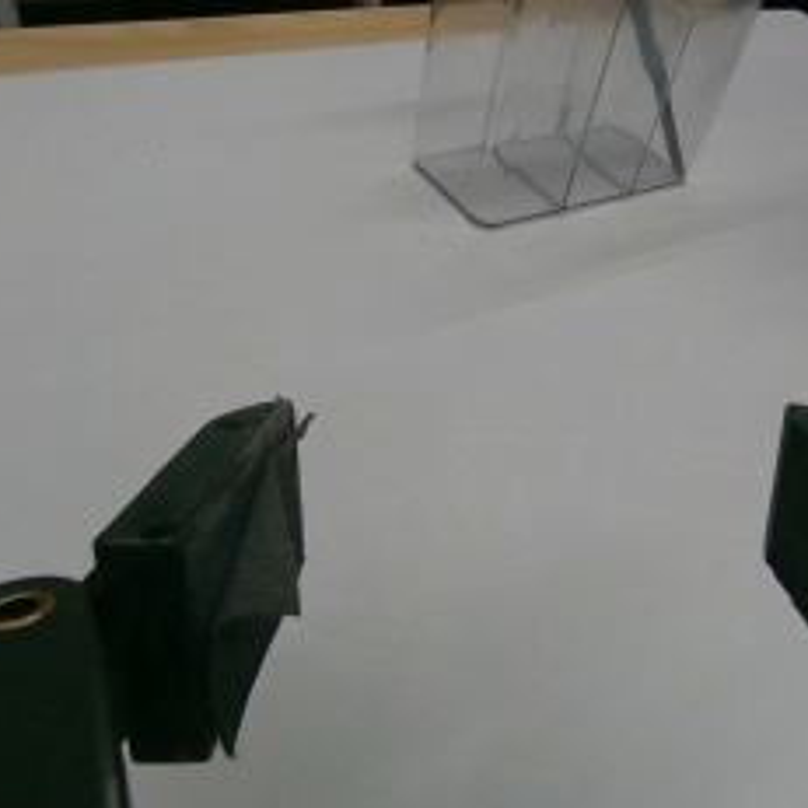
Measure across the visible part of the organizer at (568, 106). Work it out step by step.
Actual size ~ 13.2 cm
Edge pixels: (417, 113), (711, 113)
Size in the image = 711 - 417 = 294 px
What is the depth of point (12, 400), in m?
0.213
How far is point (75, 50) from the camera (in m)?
0.400
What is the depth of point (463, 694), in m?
0.178
